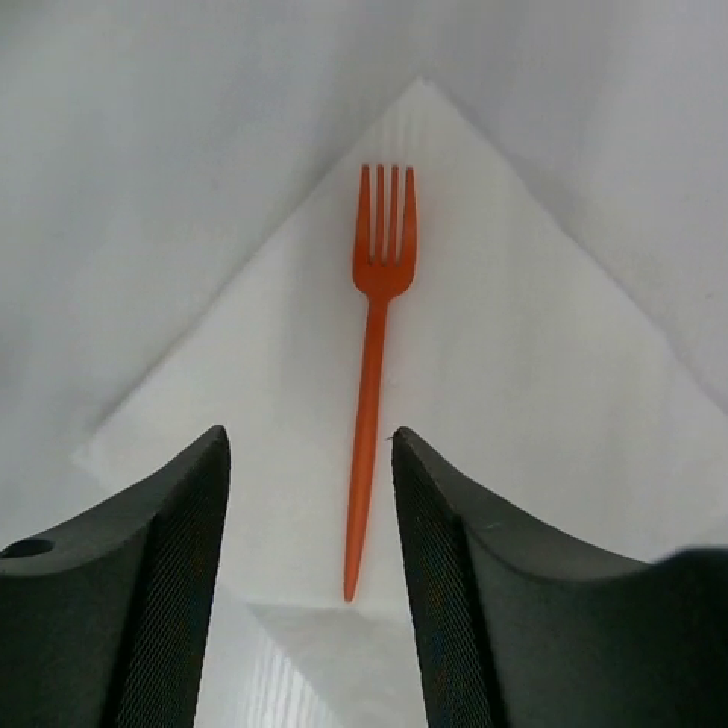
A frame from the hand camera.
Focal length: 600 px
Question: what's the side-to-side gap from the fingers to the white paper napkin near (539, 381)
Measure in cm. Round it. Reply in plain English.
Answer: Compared with the fingertips, the white paper napkin sits off to the side by 9 cm to the right.

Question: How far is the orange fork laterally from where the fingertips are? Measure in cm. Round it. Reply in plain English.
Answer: The sideways correction needed to align the end effector with the orange fork is 2 cm to the right.

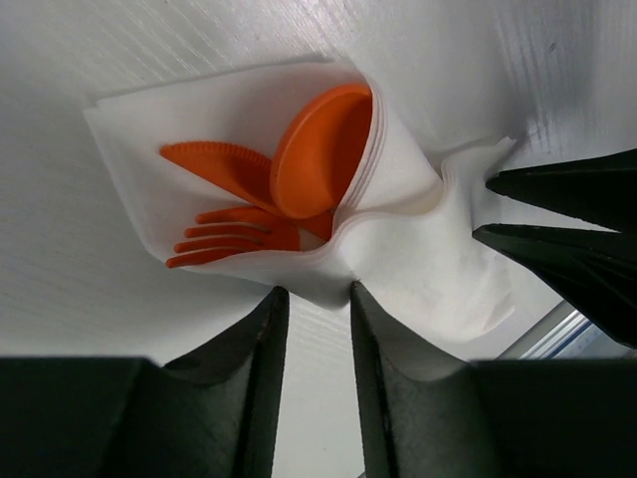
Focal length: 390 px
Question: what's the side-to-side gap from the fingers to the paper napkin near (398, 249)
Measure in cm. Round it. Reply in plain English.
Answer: Compared with the fingertips, the paper napkin near (398, 249) sits off to the side by 3 cm to the right.

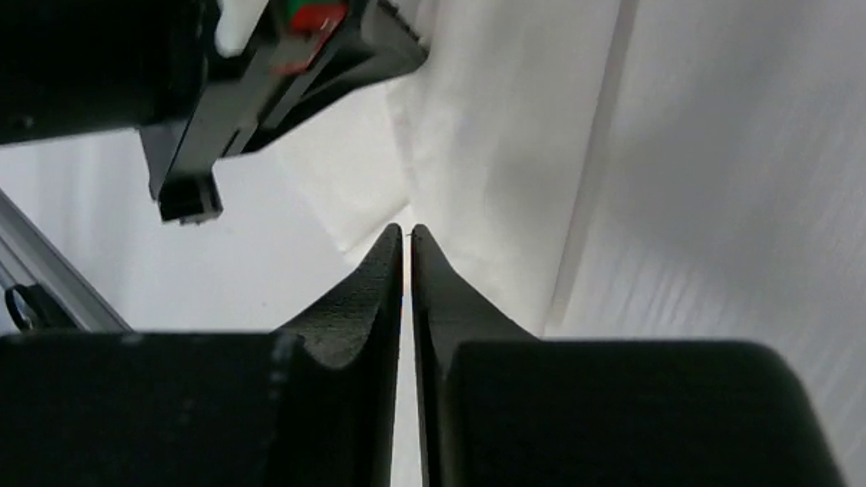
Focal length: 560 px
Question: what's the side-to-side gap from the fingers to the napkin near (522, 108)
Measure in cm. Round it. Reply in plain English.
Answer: Compared with the fingertips, the napkin near (522, 108) sits off to the side by 4 cm to the right.

